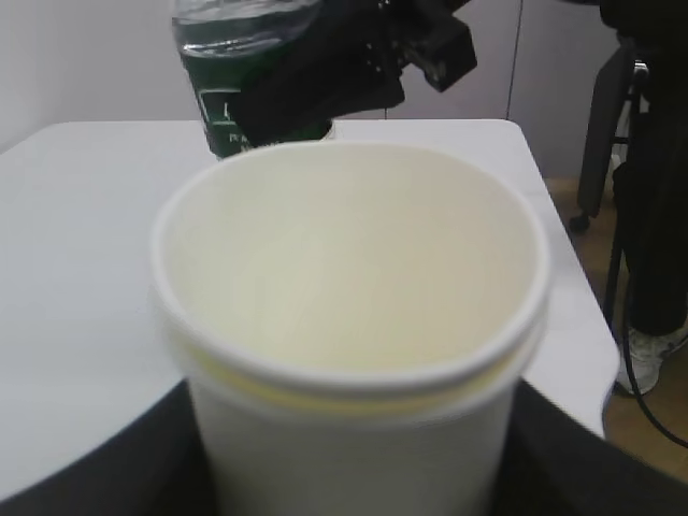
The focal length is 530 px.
Would the spot at (x=357, y=194) be farther from the viewpoint than the spot at (x=600, y=430)?
1: No
2: Yes
Answer:
1
Would the spot at (x=647, y=447) be farther from the viewpoint than the spot at (x=133, y=299)?
1: Yes
2: No
Answer:
1
Would the spot at (x=595, y=135) be farther from the viewpoint than the spot at (x=604, y=481)?
1: Yes
2: No
Answer:
1
Depth to the spot at (x=196, y=449), please. Give it in inches.
Answer:
3 inches.
Straight-line distance, the spot at (x=604, y=481) to the spot at (x=196, y=449) (inches)?
Answer:
2 inches.
Length of the straight line joining the spot at (x=133, y=299) and the spot at (x=595, y=135)?
1: 41 inches
2: 25 inches
Answer:
1
